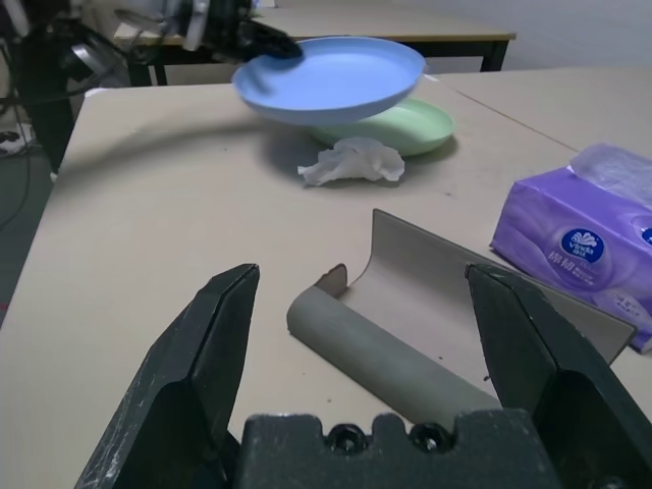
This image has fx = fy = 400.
Q: Which is nearer in depth, the surface at x=377, y=86 or the surface at x=630, y=77?
A: the surface at x=377, y=86
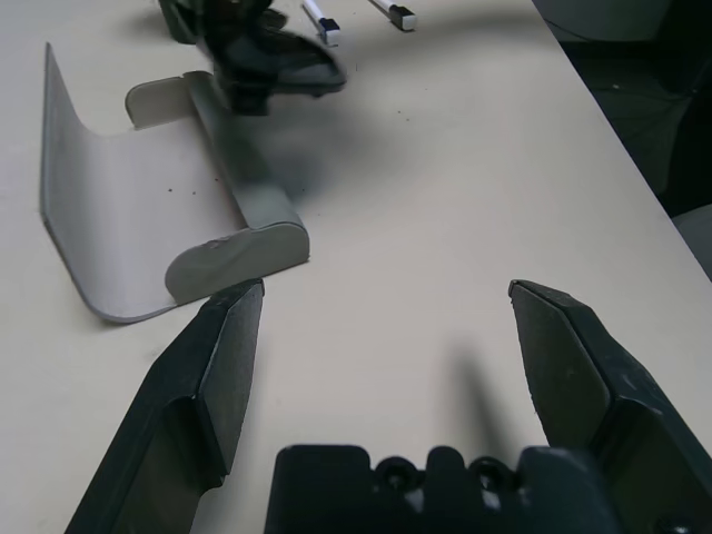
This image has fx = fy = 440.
Q: Which is nearer in depth, the surface at x=680, y=364 or the surface at x=146, y=41?
A: the surface at x=680, y=364
